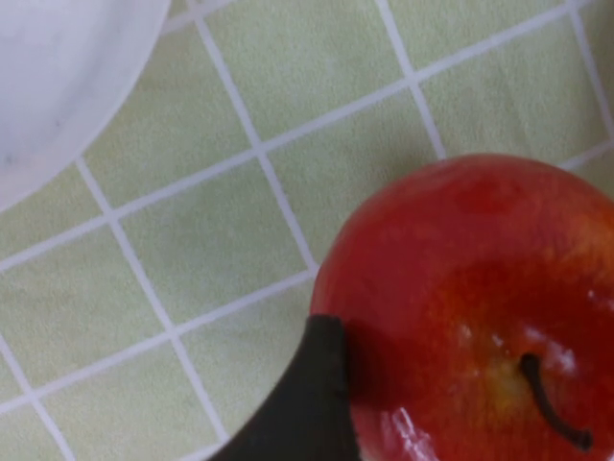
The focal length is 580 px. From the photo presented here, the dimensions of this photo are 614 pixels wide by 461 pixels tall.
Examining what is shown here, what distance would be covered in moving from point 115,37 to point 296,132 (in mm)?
64

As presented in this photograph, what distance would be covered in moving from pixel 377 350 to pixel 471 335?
0.017m

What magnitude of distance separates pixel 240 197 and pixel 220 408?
0.258 ft

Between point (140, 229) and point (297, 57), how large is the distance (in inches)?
3.19

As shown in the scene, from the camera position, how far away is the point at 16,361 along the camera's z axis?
21.6 cm

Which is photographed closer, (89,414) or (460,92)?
(460,92)

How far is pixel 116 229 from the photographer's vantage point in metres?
0.206

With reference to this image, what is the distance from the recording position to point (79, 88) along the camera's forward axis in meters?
0.182

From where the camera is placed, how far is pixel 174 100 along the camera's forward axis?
7.81 inches

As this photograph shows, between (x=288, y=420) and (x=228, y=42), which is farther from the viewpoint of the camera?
(x=228, y=42)

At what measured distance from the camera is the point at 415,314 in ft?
0.338

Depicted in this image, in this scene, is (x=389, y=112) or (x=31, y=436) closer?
(x=389, y=112)

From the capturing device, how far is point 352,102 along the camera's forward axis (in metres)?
0.194

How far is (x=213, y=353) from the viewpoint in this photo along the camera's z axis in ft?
0.702

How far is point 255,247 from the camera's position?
20.7 centimetres

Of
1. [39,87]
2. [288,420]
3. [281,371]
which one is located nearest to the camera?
[288,420]

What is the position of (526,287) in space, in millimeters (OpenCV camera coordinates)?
(39, 9, 102)

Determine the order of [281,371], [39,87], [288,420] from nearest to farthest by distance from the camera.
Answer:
[288,420] → [39,87] → [281,371]

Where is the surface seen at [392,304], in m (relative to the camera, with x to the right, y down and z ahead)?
(0.016, 0.012, 0.105)

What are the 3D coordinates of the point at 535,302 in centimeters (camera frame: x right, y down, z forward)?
(4.1, 1.1, 10.2)

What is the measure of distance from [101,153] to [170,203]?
29 millimetres

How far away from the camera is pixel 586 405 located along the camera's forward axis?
0.337 ft

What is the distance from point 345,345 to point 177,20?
143mm
